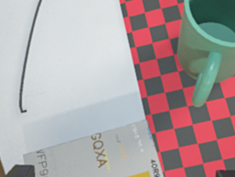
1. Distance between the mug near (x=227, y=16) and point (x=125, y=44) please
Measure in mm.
113 mm
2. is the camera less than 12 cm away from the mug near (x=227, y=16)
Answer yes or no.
No
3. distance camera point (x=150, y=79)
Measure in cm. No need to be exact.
30 cm
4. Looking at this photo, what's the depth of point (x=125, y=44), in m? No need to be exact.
0.31 m
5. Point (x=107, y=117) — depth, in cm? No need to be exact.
30 cm
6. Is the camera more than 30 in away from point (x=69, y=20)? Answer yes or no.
No
